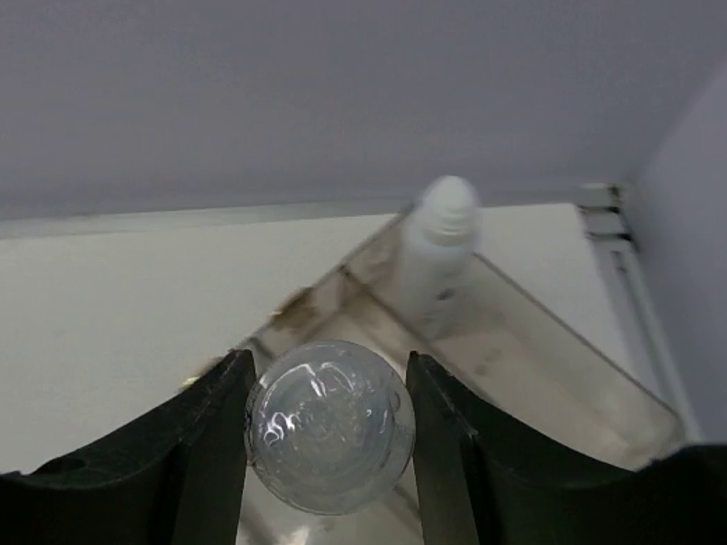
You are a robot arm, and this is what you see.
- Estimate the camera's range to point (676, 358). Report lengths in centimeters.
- About 43 centimeters
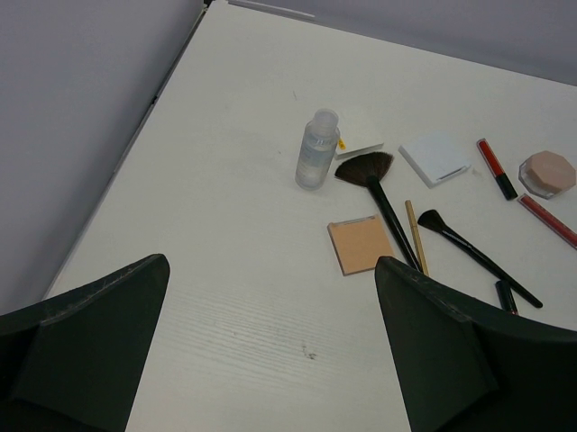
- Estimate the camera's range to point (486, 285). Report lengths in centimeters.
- About 42 centimeters
